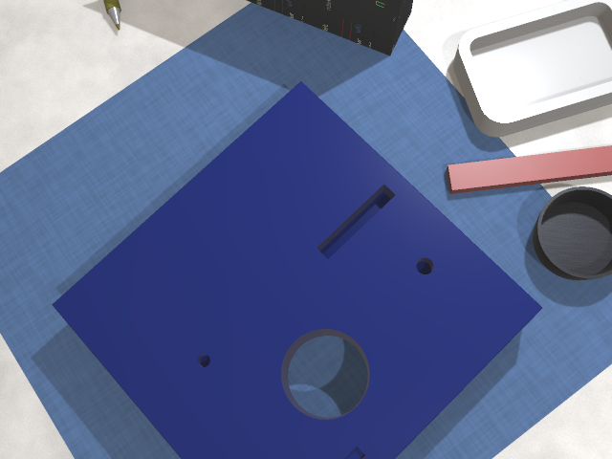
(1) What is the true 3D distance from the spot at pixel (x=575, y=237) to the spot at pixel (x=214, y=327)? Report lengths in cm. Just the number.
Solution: 23
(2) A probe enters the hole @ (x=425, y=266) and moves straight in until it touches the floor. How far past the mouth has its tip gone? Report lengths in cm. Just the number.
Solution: 1
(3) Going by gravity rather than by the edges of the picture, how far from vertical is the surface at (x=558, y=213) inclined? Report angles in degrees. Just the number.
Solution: 90
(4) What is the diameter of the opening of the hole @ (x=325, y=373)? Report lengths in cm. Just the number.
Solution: 5
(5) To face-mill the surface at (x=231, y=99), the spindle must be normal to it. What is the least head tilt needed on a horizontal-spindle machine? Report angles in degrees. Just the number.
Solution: 90
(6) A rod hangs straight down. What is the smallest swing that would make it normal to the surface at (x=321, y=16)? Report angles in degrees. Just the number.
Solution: 78
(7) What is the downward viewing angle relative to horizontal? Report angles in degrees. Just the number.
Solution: 75
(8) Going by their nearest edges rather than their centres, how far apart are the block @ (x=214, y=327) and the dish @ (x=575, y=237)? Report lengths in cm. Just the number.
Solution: 3
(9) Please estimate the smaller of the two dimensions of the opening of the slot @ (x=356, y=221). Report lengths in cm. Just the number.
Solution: 1
